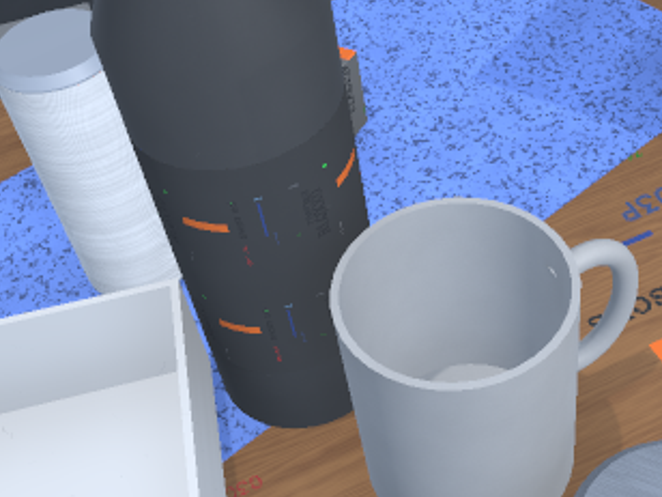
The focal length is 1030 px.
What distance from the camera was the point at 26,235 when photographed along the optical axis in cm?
54.8

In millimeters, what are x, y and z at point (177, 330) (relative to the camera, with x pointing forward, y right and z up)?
(413, -59, -32)

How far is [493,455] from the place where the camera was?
0.35 metres

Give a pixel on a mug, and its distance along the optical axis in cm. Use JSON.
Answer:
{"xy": [458, 325], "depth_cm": 42.8}

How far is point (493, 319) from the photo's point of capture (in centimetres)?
42.0

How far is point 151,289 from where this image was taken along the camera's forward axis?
430 mm

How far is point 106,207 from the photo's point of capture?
45.6cm

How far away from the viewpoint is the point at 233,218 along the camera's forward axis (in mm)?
350

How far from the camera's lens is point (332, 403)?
1.423 feet

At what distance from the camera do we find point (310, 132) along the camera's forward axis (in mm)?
337
